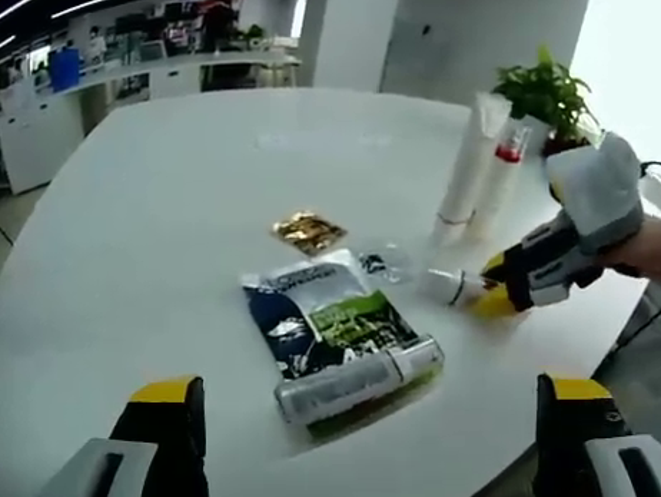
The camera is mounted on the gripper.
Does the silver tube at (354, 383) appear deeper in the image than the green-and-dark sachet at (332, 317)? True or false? False
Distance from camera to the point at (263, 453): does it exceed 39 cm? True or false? False
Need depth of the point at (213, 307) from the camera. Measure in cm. About 25.2 cm
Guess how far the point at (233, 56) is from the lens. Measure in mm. About 2256 mm
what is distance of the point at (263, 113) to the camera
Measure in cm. About 71.7 cm
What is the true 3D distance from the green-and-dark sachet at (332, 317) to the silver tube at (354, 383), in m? About 0.079 m
